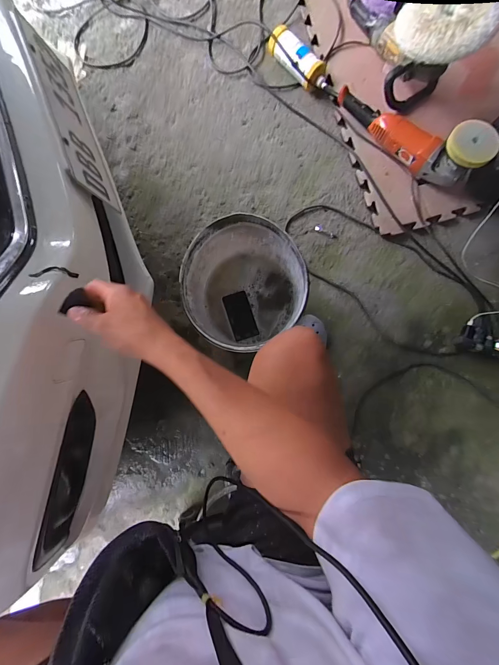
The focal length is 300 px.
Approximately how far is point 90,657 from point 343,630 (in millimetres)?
275

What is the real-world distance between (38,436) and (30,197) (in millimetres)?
371

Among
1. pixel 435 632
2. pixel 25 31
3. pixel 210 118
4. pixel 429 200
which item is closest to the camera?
pixel 435 632

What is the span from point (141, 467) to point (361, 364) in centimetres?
78.7

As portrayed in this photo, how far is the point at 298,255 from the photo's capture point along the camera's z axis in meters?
0.69

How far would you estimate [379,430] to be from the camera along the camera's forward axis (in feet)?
3.22

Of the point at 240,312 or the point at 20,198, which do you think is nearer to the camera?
the point at 20,198

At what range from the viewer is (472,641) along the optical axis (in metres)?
0.19

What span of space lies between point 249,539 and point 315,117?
1.22 m

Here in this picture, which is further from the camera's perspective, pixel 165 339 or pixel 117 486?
pixel 117 486

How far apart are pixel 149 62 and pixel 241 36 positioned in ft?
1.12

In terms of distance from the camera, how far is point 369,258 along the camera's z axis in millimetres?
983

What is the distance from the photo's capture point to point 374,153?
0.96 meters

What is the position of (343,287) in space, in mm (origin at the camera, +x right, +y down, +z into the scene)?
(304, -147, 986)

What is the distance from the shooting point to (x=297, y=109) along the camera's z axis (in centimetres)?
105.1

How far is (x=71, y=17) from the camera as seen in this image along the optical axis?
45.25 inches

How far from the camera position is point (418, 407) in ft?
2.92

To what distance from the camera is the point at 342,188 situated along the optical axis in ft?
3.29

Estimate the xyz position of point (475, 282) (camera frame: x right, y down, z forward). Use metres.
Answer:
(0.712, -0.156, 0.956)

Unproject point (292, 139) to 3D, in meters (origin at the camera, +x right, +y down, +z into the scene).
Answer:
(0.149, -0.665, 1.043)

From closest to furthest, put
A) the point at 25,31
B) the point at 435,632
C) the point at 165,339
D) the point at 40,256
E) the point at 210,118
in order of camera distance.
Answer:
the point at 435,632, the point at 165,339, the point at 40,256, the point at 25,31, the point at 210,118

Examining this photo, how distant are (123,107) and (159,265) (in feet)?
1.95

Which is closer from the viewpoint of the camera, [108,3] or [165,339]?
[165,339]
